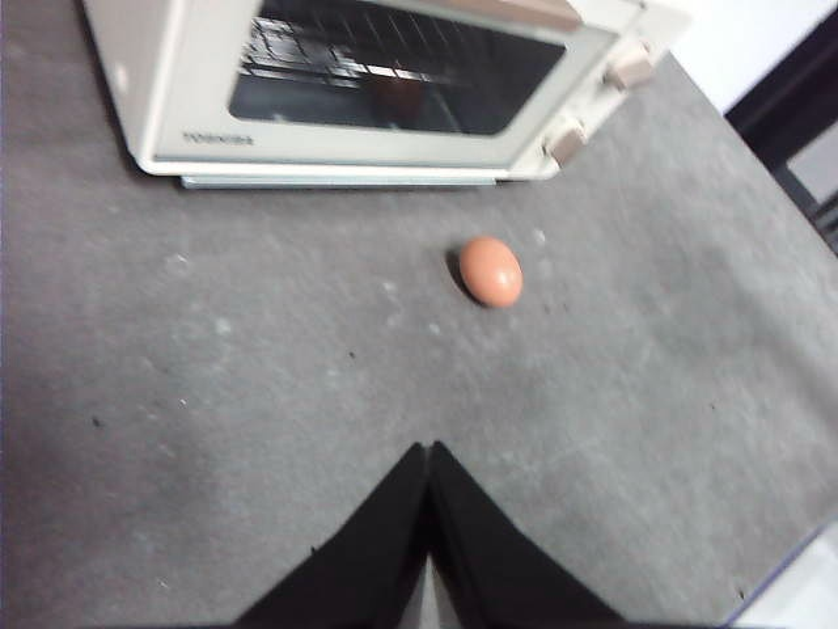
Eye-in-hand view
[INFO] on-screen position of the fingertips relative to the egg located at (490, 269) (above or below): below
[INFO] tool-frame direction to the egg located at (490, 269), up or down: down
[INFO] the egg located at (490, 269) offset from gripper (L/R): right: 5 centimetres
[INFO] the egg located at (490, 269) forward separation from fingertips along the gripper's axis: 33 centimetres
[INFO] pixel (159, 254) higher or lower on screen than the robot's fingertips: higher
